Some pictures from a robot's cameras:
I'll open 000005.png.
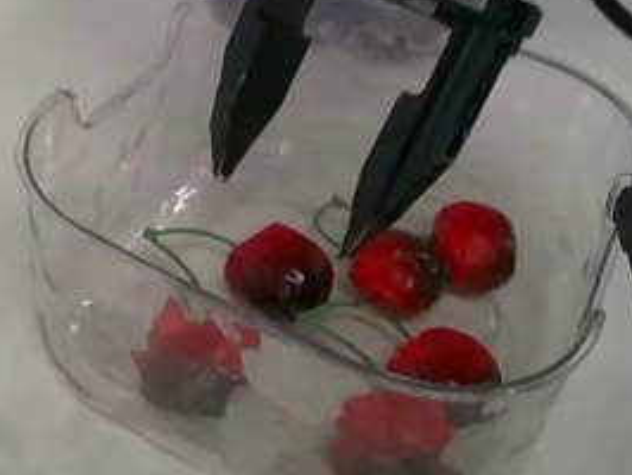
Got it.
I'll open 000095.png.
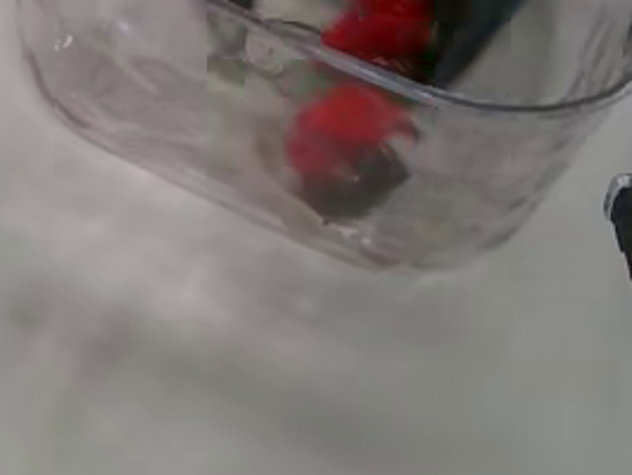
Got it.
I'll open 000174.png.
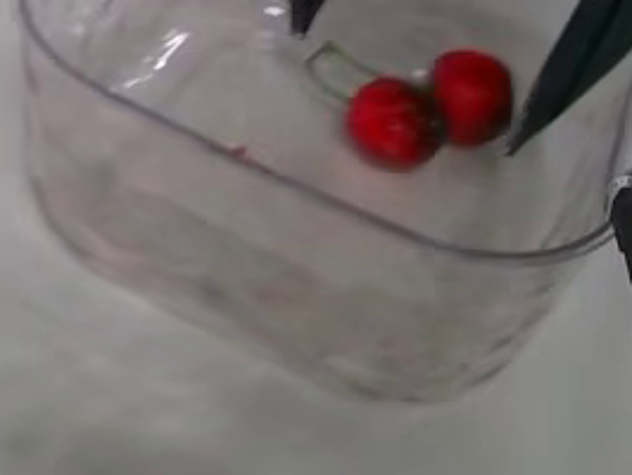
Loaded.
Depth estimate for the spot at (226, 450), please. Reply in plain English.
Its depth is about 22.6 cm.
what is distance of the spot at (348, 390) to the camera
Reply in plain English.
24.3 cm, roughly.
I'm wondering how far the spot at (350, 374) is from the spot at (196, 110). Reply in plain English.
About 9.9 cm apart.
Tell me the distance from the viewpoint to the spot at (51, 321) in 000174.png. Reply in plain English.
23.3 cm, roughly.
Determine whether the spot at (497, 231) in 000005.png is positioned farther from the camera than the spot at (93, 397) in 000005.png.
Yes
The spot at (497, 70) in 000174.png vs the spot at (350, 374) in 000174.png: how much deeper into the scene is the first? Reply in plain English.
5.9 cm behind.
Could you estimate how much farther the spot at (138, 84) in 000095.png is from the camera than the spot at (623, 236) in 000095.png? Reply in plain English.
Roughly 11.4 cm.
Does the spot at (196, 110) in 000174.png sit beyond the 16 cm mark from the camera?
Yes
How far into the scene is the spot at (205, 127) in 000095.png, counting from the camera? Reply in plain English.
22.1 cm from the camera.
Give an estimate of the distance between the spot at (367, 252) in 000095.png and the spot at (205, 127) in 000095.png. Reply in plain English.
About 5.0 cm.
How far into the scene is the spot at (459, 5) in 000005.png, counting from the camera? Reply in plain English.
The camera is 22.7 cm from the spot at (459, 5) in 000005.png.
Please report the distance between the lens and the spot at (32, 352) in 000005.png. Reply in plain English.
It's about 26.7 cm away.
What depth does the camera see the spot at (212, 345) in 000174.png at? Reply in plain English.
About 24.1 cm from the camera.
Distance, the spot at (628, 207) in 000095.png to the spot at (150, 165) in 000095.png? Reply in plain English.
Roughly 15.3 cm in a straight line.
